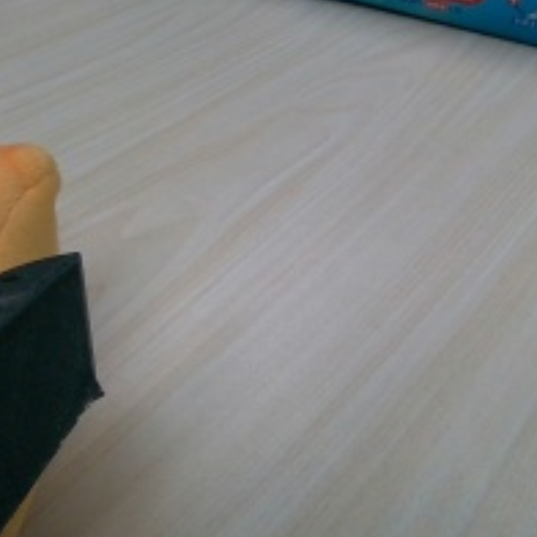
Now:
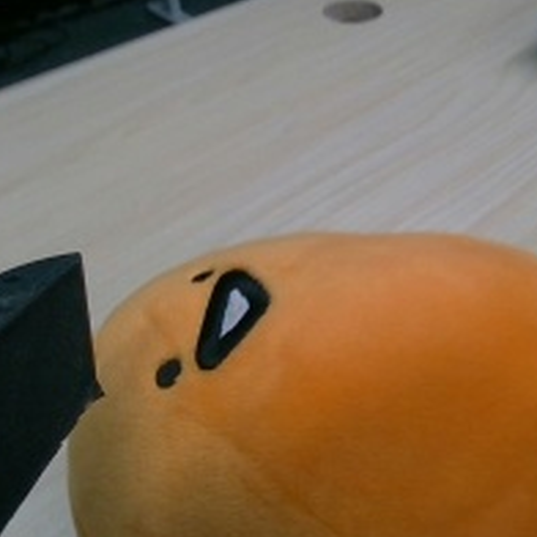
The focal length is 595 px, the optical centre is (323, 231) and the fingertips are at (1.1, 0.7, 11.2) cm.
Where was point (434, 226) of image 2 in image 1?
[80, 154]
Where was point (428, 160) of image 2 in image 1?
[109, 85]
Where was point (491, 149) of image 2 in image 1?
[187, 70]
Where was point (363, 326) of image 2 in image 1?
out of view
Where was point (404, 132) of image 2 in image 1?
[94, 59]
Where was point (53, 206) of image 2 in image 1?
out of view
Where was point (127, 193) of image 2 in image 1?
out of view
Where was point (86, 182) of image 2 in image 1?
out of view
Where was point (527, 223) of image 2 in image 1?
[193, 144]
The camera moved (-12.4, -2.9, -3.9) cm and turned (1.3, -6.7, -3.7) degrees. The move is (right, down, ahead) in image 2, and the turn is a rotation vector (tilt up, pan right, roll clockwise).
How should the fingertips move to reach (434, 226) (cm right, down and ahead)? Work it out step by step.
In image 1: (80, 154)
Lens distortion: small
Without the rotation = (80, 154) rotated by (-1.3, 6.7, 3.7) degrees = (163, 158)
Disparity in x = 163 - 434 = -271 px
Pixels from centre = 163 - 323 = -160 px
Depth = (focal length * move right - pixels from centre * move ahead) / disparity = (595 * (-12.4) - (-160) * (-3.9)) / (-271) = (-7378 - 624) / (-271) = -8002 / (-271) = 29.5 cm
Right of the camera = (x - centre x) * depth / focal length = (434 - 323) * 29.5 / 595 = 5.5 cm
Down from the camera = (y - centre y) * depth / focal length = (226 - 231) * 29.5 / 595 = -0.2 cm
From the fingertips = (right, down, depth) - fingertips = (5.5, -0.2, 29.5) - (1.1, 0.7, 11.2) = (4.4, -0.9, 18.3) cm
Would the fingertips close on that exact spot? no
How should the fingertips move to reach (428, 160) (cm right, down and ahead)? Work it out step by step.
In image 1: (109, 85)
Lens distortion: small
Without the rotation = (109, 85) rotated by (-1.3, 6.7, 3.7) degrees = (195, 93)
Disparity in x = 195 - 428 = -233 px
Pixels from centre = 195 - 323 = -128 px
Depth = (focal length * move right - pixels from centre * move ahead) / disparity = (595 * (-12.4) - (-128) * (-3.9)) / (-233) = (-7378 - 499.2) / (-233) = -7877.2 / (-233) = 33.8 cm
Right of the camera = (x - centre x) * depth / focal length = (428 - 323) * 33.8 / 595 = 6.0 cm
Down from the camera = (y - centre y) * depth / focal length = (160 - 231) * 33.8 / 595 = -4.0 cm
From the fingertips = (right, down, depth) - fingertips = (6.0, -4.0, 33.8) - (1.1, 0.7, 11.2) = (4.9, -4.7, 22.6) cm
Would the fingertips close on that exact spot? no
